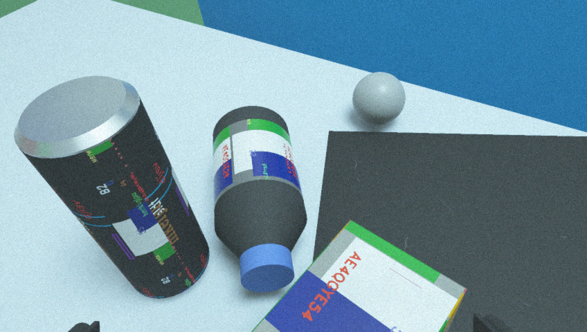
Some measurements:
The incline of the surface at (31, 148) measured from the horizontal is 45°.
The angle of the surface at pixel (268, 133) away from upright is 60°.
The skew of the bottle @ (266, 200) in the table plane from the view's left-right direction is 81°.
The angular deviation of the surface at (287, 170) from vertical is 40°.
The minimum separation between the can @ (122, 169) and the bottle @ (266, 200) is 1.0 centimeters.
